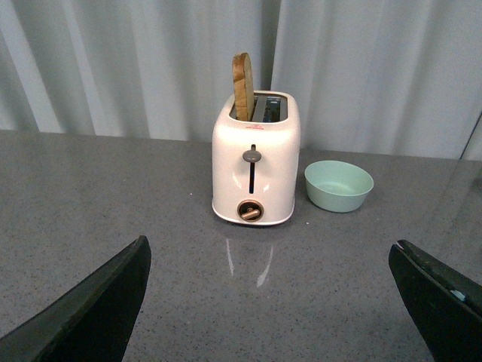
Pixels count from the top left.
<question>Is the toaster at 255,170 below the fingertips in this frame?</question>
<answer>no</answer>
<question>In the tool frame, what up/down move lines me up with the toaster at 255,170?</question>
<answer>down: 11.7 cm</answer>
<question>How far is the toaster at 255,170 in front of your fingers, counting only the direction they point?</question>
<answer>~28.5 cm</answer>
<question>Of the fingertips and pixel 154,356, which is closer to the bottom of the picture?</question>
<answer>pixel 154,356</answer>
